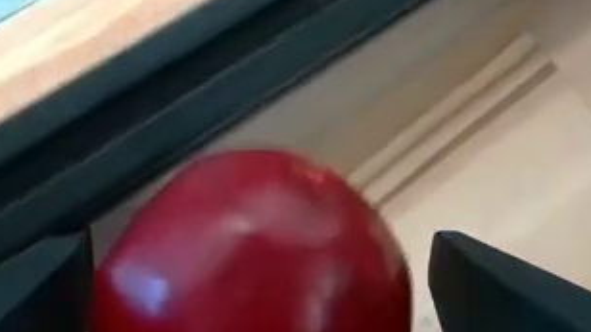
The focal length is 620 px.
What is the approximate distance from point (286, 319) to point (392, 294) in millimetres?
20

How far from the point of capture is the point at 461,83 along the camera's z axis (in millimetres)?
151

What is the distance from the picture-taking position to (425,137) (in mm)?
145

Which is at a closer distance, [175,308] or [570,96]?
[175,308]

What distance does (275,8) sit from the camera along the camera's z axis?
12.2 cm

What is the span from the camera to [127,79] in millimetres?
107

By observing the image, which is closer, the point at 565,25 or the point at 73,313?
the point at 73,313

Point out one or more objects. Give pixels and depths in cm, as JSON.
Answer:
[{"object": "dark red fruit", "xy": [250, 313], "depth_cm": 8.6}]

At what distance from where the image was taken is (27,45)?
0.393ft

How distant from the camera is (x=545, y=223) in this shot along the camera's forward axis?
147 millimetres

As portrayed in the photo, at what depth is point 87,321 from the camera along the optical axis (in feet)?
0.318

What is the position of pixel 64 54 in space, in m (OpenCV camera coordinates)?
(-0.047, -0.023, 0.120)

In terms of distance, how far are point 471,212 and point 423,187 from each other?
0.012m

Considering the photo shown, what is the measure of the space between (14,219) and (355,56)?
0.273ft

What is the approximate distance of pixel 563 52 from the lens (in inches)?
6.28

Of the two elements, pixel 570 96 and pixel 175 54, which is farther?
pixel 570 96

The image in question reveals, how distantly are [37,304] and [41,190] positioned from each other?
30 mm

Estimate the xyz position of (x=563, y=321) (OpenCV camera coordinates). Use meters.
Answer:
(0.031, 0.018, 0.078)
